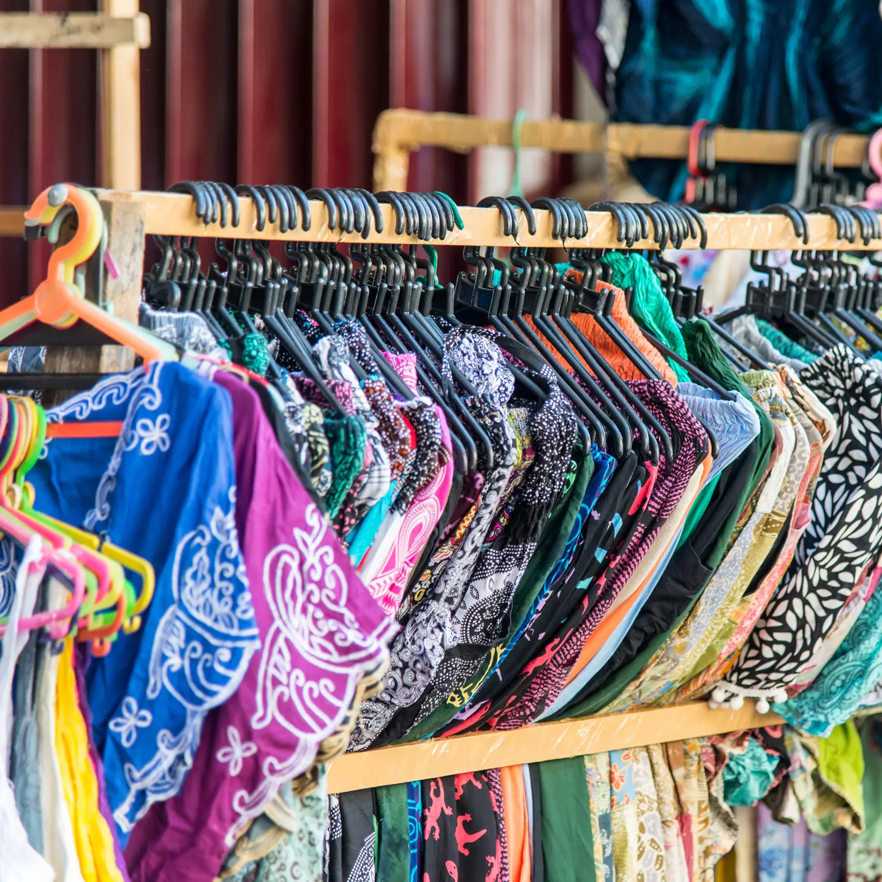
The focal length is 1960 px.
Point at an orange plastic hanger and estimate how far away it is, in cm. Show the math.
Pixel: (66, 292)
Endpoints: (49, 188), (116, 433)
Span in pixels = sqrt((116 - 49)^2 + (433 - 188)^2) = 254 px
Real span ≈ 27.5 cm
Depth = focal length * real span / span in pixels = 1960 * 27.5 / 254 = 212.2 cm
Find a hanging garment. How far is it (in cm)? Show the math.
Pixel: (176, 546)
Endpoints: (148, 366), (166, 796)
Span in pixels = sqrt((166 - 148)^2 + (796 - 366)^2) = 430 px
Real span ≈ 44.5 cm
Depth = focal length * real span / span in pixels = 1960 * 44.5 / 430 = 202.8 cm
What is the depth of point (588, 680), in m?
2.566
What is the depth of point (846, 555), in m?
2.582
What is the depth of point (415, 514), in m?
2.251
